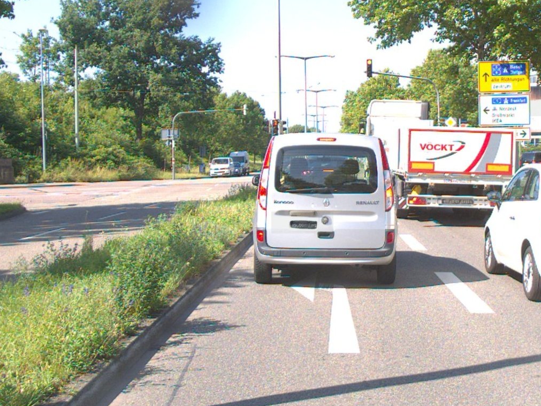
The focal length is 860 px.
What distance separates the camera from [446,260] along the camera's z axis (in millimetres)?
12882

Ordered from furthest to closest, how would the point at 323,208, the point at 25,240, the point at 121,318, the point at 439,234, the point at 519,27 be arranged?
the point at 519,27
the point at 25,240
the point at 439,234
the point at 323,208
the point at 121,318

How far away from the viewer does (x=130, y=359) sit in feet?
20.8

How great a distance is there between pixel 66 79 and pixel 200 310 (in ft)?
220

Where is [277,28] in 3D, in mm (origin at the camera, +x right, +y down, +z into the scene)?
(347, -7928, 40987)

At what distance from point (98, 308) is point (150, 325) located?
0.58 m

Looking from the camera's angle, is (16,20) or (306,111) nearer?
(16,20)

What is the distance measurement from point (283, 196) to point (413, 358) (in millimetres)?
3595

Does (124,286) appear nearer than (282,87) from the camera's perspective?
Yes

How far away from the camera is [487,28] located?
120 feet

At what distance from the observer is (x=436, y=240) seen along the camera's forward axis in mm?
16140

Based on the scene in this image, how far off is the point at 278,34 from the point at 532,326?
34.4 meters

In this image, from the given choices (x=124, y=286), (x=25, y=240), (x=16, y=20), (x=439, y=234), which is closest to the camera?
(x=124, y=286)

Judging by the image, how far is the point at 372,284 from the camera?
1037 centimetres

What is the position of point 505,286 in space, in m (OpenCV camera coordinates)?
(2.83, 0.97, 10.26)

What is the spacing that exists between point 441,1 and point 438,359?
27.5 meters

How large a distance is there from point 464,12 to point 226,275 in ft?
100

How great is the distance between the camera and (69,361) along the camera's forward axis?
223 inches

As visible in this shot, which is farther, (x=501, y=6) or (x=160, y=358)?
(x=501, y=6)

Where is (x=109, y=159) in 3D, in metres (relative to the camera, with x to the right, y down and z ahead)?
(-12.22, -3.15, 67.26)

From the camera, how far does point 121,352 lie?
20.1 feet

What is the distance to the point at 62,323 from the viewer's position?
6399mm

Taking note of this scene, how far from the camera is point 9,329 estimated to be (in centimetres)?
655
